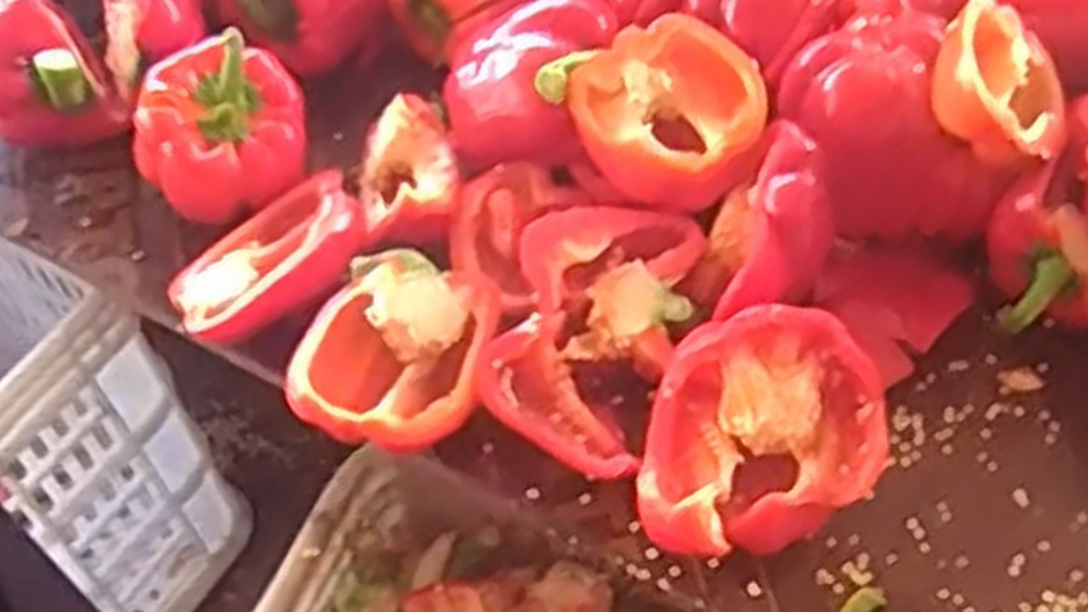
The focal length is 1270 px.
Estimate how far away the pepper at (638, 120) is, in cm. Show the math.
Endpoints: (615, 36), (731, 188)
True size ≈ 8.9 cm
Size in the image = √((731 − 615)² + (188 − 36)²) = 191 px
Distance = focal length × true size / size in the image = 1270 × 8.9 / 191 = 59.2 cm
